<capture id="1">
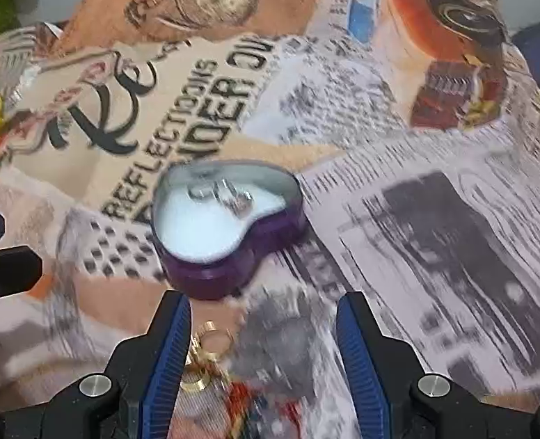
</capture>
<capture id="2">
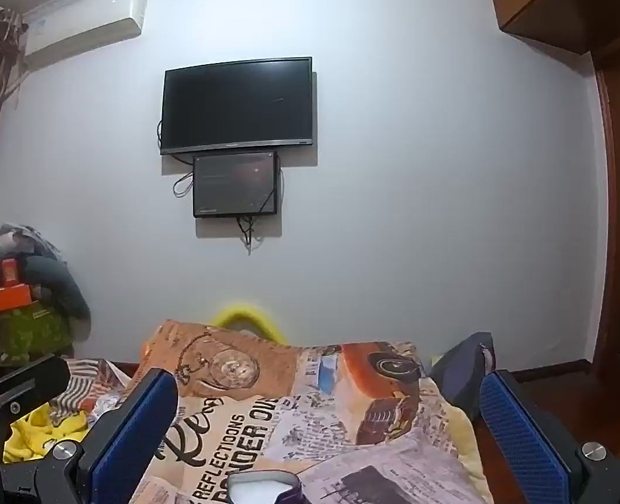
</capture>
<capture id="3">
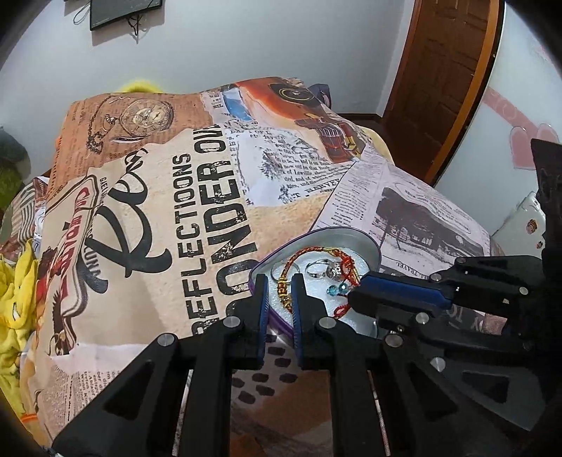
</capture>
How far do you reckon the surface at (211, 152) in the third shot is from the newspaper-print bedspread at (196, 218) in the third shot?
approximately 3.9 in
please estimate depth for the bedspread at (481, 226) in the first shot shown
approximately 10.7 in
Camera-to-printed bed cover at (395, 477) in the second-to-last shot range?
approximately 16.7 in
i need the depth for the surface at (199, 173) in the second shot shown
approximately 61.8 in
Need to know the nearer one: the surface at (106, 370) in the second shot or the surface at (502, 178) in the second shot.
the surface at (106, 370) in the second shot
